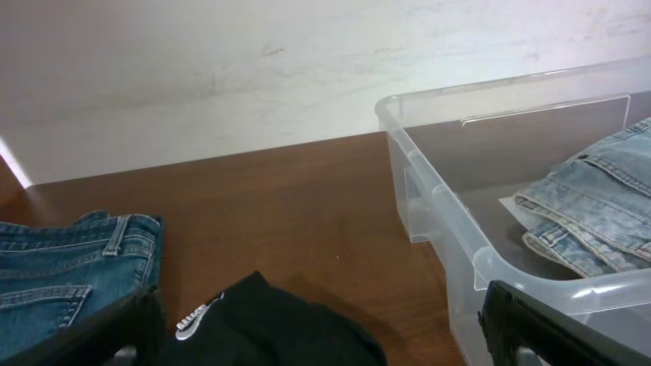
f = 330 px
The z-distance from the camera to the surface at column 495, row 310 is 3.5 inches.
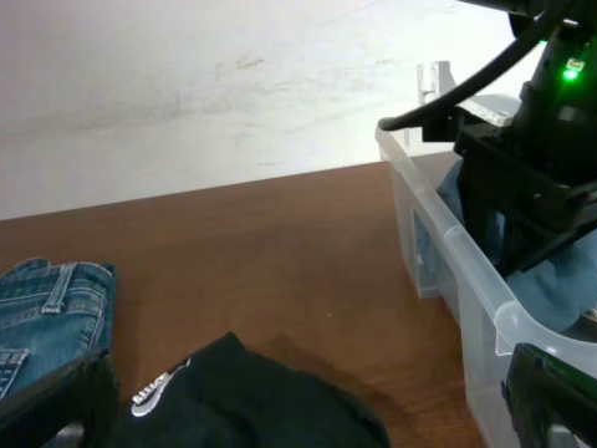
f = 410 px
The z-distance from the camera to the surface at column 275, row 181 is 24.6 inches.
